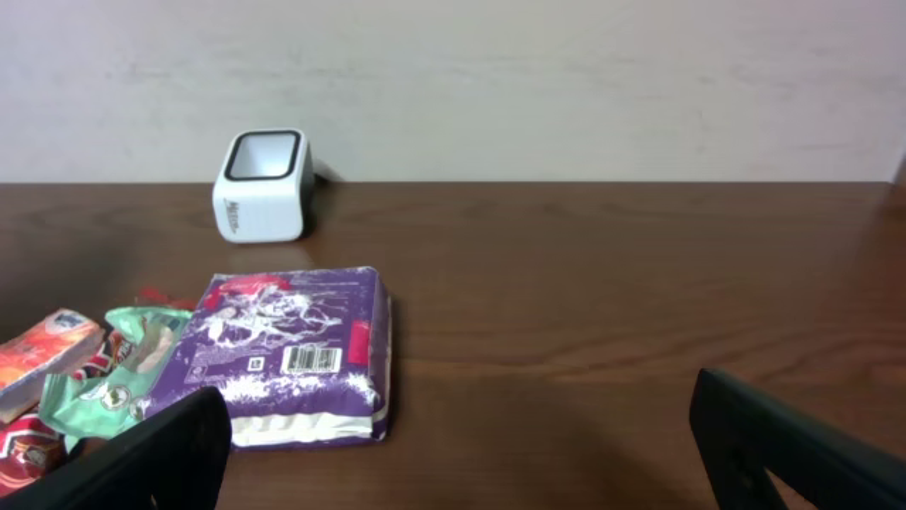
Looking down the gripper's axis, the fingertips are behind the green packet by 118 mm.
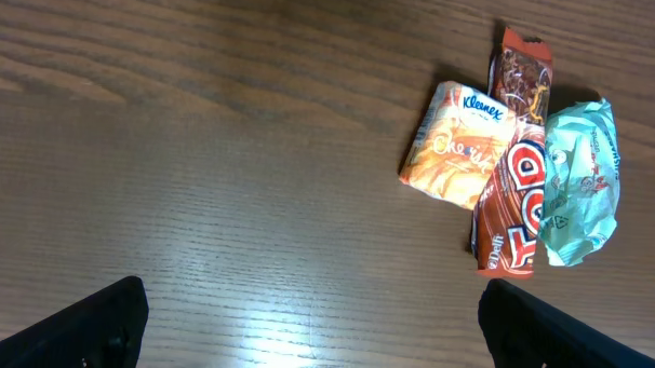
Looking down the gripper's axis, the fingertips are behind the green packet by 149 mm.
